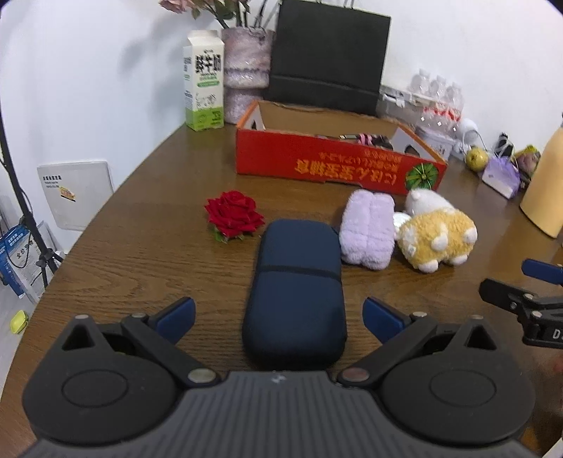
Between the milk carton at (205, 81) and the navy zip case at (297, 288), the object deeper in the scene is the milk carton.
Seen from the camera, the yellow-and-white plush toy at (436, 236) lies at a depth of 22.5 centimeters.
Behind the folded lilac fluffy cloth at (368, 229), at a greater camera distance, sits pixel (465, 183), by 25.2 centimeters.
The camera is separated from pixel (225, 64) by 48.5 centimeters.
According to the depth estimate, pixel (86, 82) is 56.0 centimeters from the camera.
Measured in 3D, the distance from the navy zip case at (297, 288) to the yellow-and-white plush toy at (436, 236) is 15.0 centimeters.
